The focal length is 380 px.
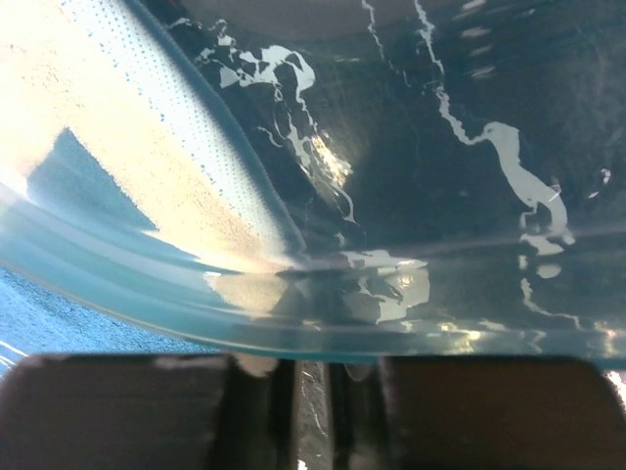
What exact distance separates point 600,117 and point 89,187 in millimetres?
171

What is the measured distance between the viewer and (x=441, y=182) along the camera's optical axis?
0.372 feet

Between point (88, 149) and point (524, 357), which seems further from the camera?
point (88, 149)

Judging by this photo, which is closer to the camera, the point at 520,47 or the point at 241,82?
the point at 520,47

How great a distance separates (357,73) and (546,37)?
0.148 ft

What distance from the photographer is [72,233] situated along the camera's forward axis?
0.570ft

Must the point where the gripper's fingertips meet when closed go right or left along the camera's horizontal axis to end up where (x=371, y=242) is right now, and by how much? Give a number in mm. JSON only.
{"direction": "right", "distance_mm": 20}

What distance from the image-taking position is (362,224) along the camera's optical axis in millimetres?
129

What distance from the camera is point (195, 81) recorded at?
0.12 metres

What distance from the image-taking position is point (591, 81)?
8.9cm

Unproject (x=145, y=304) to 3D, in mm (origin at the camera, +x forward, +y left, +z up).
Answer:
(182, 82, -31)

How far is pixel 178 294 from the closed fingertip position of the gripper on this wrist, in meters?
0.07

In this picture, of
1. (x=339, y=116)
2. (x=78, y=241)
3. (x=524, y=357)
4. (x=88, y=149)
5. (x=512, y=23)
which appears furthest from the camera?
(x=78, y=241)

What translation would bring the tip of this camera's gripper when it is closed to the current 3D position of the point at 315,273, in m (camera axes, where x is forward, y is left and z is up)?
(-0.002, -0.001, 0.006)

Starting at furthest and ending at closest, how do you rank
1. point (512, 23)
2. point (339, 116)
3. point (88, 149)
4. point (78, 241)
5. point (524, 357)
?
point (78, 241) > point (88, 149) > point (339, 116) > point (512, 23) > point (524, 357)

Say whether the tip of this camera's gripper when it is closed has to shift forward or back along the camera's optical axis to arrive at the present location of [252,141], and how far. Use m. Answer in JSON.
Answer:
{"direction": "back", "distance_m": 0.025}

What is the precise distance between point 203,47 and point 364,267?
0.09m

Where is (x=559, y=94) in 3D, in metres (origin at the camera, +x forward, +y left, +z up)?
(0.092, -0.059, 0.035)

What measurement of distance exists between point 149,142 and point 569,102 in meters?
0.13

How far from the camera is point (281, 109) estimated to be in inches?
4.58

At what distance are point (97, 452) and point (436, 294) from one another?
12.3cm

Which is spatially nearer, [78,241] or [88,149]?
[88,149]

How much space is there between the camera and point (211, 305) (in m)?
0.17

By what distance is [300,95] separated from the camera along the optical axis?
0.11m

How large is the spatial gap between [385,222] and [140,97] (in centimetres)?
9.0

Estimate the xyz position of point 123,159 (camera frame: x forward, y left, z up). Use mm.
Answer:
(140, 71, 29)

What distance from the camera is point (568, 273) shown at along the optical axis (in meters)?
0.12
